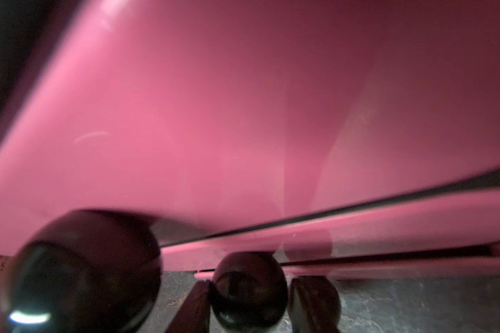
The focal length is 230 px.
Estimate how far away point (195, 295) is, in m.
0.082
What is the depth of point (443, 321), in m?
0.121
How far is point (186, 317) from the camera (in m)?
0.072
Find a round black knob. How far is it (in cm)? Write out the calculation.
Pixel: (250, 291)
Endpoints: (210, 295), (287, 295)
Span in the image = 287 − 210 = 77 px
Actual span ≈ 2.9 cm
Depth = focal length × actual span / span in the image = 230 × 2.9 / 77 = 8.7 cm
